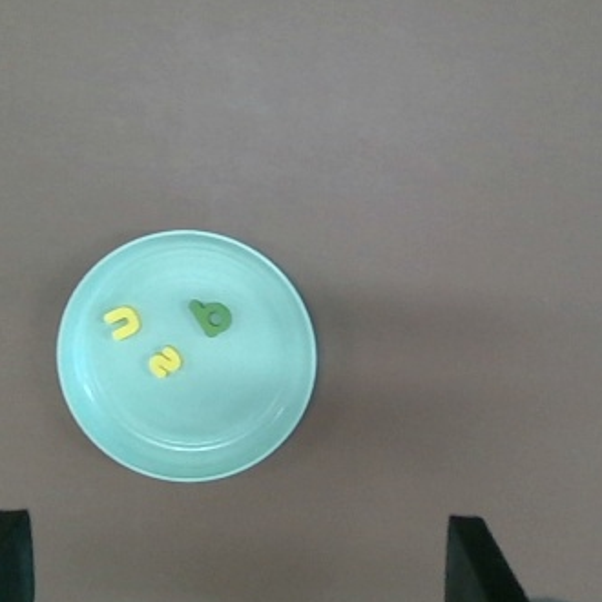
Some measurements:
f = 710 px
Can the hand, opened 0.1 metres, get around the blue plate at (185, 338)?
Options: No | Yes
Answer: No
